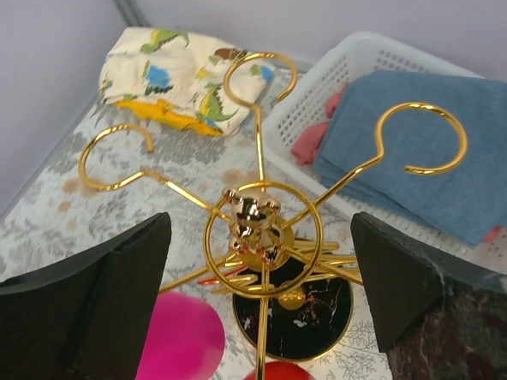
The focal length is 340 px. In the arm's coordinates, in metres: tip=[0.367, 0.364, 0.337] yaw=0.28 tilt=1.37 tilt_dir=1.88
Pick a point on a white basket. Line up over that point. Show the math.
White basket: pixel (366, 52)
Where the gripper would land: (264, 227)
Gap right in the image ≈ 0.125 m
Gap up in the image ≈ 0.358 m
Image right, in the arm's axes = (cos(yaw), sin(yaw)) = (cos(0.28), sin(0.28)) = (0.961, 0.276)
Image up, in the arm's axes = (-sin(yaw), cos(yaw)) = (-0.276, 0.961)
Move = gap right × image right + gap up × image up = 0.125 × (0.961, 0.276) + 0.358 × (-0.276, 0.961) = (0.021, 0.379) m
Target = tip + move = (0.367, 0.364) + (0.021, 0.379) = (0.388, 0.743) m
Distance to move = √(0.021² + 0.379²) = 0.380 m
Lined up before moving (within 0.02 m)? 0.380 ≥ 0.02, so no
